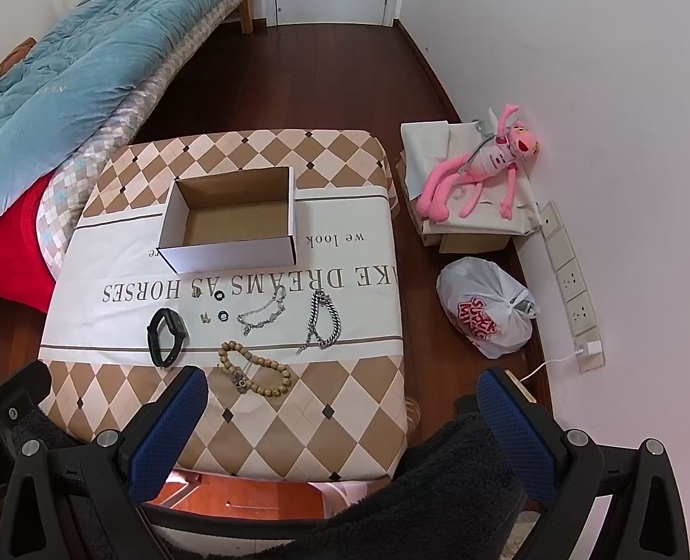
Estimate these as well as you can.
(1) Which is closer to the camera if you compare the spot at (435,383) and the spot at (267,402)?
Solution: the spot at (267,402)
(2) Range to the spot at (486,117)?
Solution: approximately 0.916 meters
(3) Please report the distance between the lens and the spot at (145,432).
Solution: approximately 0.066 meters
(4) Range to the spot at (299,360)?
Solution: approximately 0.386 meters
(5) Tell me the distance from the camera to the spot at (349,284).
Solution: approximately 0.435 meters
(6) Compute the depth of the spot at (114,136) in camera coordinates.
Solution: approximately 0.579 meters
(7) what is distance between the spot at (145,432) and the spot at (486,117)
Solution: approximately 1.165 meters
(8) Distance between the spot at (114,136) and the spot at (349,284) please
Solution: approximately 0.686 meters
